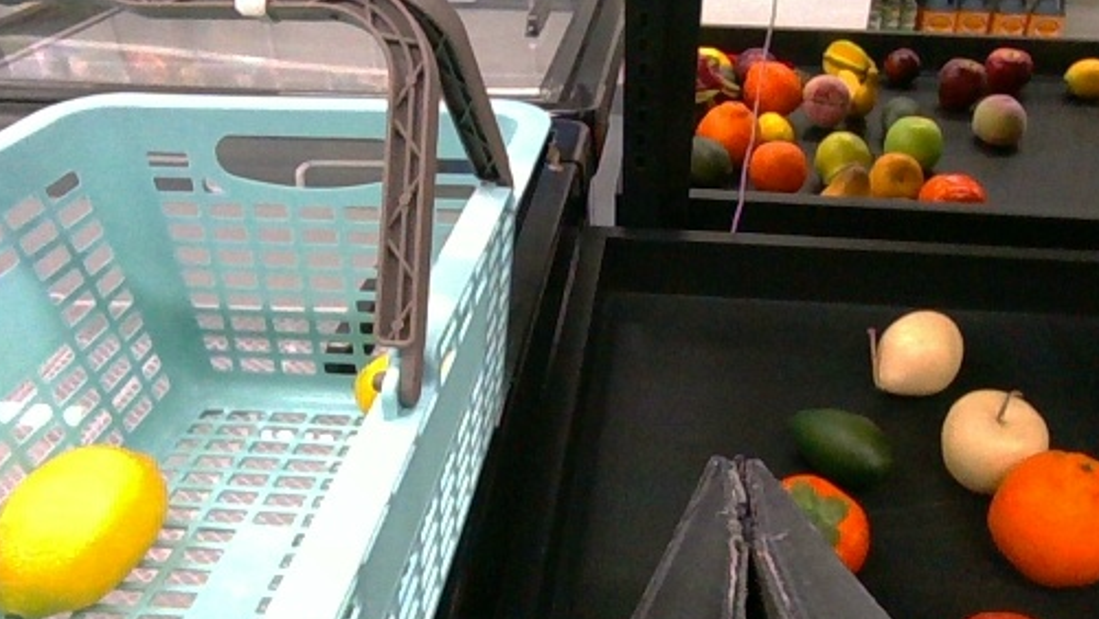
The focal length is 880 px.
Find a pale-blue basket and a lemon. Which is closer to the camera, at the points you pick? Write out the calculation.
Pale-blue basket: pixel (281, 229), depth ≈ 49.9 cm
Lemon: pixel (73, 530), depth ≈ 37.7 cm
Comparison: 37.7 < 49.9
Answer: lemon
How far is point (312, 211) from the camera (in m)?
0.493
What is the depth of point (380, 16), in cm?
26.0
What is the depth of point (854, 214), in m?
1.023
